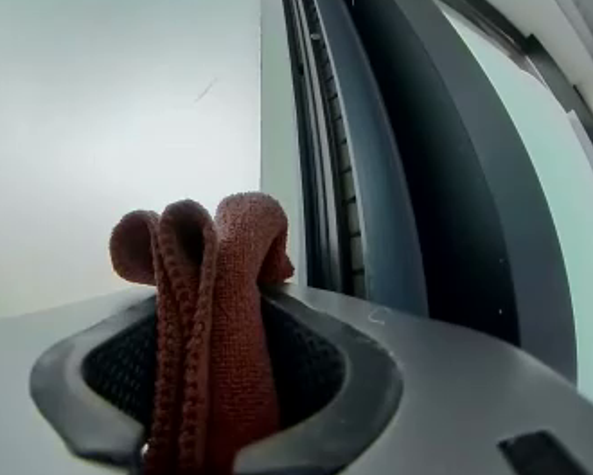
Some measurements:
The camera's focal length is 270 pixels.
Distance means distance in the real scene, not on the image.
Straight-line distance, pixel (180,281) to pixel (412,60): 15 cm.
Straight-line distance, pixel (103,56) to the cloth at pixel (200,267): 20 cm.
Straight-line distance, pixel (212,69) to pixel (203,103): 4 cm.
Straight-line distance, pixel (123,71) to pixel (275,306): 20 cm.
